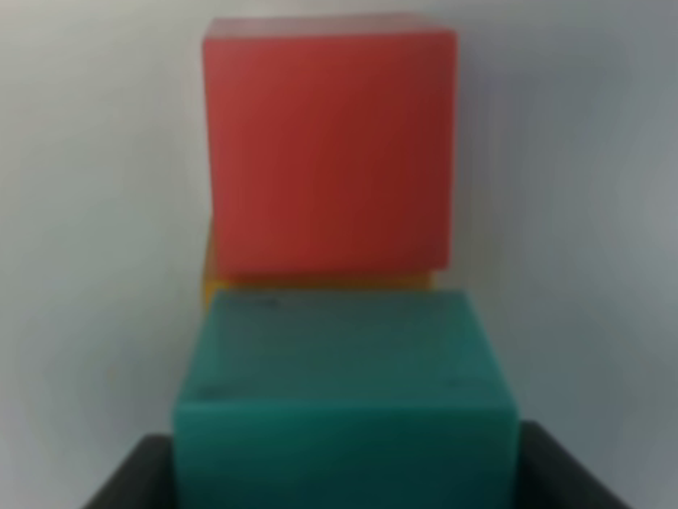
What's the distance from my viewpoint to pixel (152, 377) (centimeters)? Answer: 18.7cm.
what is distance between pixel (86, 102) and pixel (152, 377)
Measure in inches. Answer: 2.4in.
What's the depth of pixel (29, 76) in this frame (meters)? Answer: 0.165m.
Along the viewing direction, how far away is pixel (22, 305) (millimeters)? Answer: 178mm.
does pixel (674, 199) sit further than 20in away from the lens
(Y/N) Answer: N.
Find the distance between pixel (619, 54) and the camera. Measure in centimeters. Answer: 18.1cm.
